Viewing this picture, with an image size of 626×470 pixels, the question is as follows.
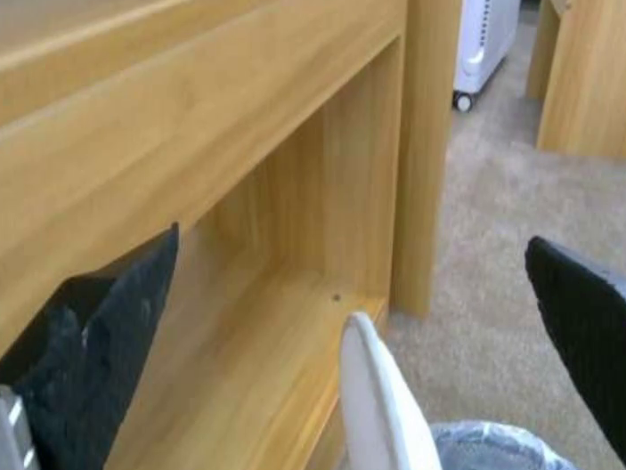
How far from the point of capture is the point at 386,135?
58.6 cm

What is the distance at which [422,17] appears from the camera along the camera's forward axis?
0.618 meters

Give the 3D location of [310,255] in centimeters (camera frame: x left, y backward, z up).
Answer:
(0.5, -72.0, -2.6)

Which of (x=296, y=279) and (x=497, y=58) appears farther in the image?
(x=497, y=58)

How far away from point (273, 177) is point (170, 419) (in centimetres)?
31.5

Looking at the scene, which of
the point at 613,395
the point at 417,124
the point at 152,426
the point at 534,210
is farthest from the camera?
the point at 534,210

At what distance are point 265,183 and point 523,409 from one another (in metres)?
0.529

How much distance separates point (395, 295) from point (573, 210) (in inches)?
25.07

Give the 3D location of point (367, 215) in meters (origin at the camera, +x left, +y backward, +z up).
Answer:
(-0.080, -0.642, 0.021)

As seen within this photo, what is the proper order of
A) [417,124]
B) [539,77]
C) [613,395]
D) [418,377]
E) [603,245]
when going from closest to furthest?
[613,395] → [417,124] → [418,377] → [603,245] → [539,77]

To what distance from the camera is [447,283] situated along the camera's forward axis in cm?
97.4

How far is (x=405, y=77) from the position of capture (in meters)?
0.641

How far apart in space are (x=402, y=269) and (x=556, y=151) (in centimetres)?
85.2

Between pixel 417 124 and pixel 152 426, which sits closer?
pixel 152 426

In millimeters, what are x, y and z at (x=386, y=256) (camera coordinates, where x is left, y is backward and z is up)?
(-110, -653, -25)

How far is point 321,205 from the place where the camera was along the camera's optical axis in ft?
2.210

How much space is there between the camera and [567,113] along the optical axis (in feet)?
4.178

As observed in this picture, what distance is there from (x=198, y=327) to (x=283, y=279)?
15.0 cm

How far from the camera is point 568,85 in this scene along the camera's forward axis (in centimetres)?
123.9

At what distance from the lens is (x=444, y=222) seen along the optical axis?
113.2cm

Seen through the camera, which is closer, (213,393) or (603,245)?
(213,393)

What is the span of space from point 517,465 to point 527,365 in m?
0.543

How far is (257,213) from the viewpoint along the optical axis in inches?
29.51
